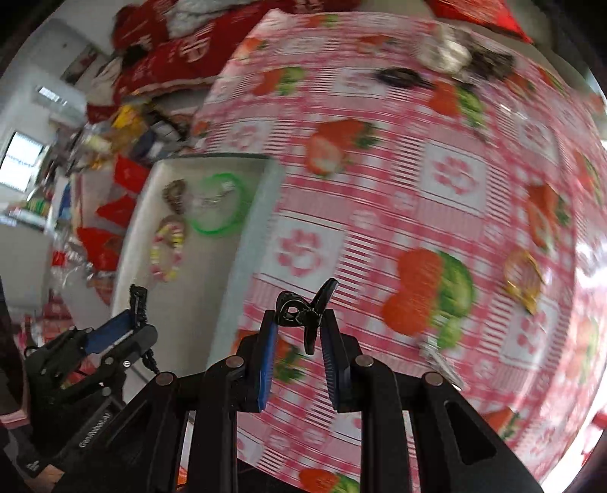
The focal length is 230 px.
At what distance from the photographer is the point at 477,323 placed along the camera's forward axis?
0.509 ft

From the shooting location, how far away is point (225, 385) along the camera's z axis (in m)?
0.062

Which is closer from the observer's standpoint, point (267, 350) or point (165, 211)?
point (267, 350)

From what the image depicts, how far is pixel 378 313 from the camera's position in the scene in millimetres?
188

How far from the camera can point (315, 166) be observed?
232 millimetres

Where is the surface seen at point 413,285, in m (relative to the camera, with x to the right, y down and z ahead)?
(0.100, 0.023, 0.182)

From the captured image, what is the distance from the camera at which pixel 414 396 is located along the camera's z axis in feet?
0.199

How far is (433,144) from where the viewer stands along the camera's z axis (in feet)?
0.635

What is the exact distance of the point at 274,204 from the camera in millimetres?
234

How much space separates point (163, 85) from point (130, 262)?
1634mm

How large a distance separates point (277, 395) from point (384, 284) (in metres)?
0.148

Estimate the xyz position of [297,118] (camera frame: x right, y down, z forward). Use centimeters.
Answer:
(0.0, -17.4, 25.3)

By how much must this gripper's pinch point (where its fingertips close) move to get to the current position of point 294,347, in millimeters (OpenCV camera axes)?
(-4, 46, 77)

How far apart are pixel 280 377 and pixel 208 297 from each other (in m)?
0.113

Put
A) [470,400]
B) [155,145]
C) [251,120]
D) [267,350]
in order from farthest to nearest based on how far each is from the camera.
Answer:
[155,145] > [251,120] > [470,400] > [267,350]

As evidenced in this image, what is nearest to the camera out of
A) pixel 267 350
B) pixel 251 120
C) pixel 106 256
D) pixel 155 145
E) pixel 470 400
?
pixel 267 350

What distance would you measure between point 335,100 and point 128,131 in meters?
0.663

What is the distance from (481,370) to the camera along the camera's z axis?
14.4cm

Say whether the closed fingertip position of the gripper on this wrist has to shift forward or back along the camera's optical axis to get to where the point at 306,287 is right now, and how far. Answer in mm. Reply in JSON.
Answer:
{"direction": "forward", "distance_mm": 84}

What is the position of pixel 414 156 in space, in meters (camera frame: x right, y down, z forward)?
(0.118, -0.104, 0.199)

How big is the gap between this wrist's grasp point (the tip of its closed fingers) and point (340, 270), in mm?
89

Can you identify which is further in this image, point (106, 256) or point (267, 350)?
point (106, 256)

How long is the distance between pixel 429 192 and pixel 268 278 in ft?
0.582

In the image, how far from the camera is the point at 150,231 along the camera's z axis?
29.8cm

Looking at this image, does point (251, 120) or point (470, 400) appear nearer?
point (470, 400)

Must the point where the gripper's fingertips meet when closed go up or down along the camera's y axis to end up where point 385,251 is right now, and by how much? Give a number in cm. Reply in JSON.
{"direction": "up", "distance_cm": 4.3}

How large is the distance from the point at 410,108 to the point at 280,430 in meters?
0.385
